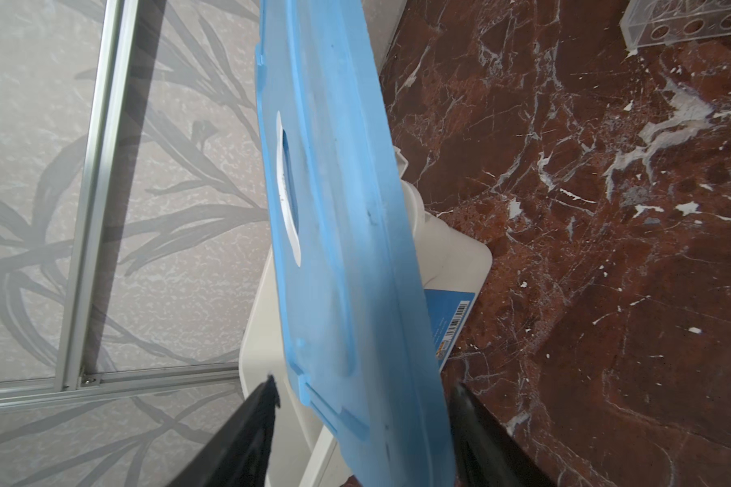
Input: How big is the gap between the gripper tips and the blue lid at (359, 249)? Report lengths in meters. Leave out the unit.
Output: 0.049
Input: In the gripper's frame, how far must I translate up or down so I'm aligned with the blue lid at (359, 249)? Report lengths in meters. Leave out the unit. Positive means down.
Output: -0.046
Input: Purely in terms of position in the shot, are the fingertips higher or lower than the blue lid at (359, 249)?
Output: lower
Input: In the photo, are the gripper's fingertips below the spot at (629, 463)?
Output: no
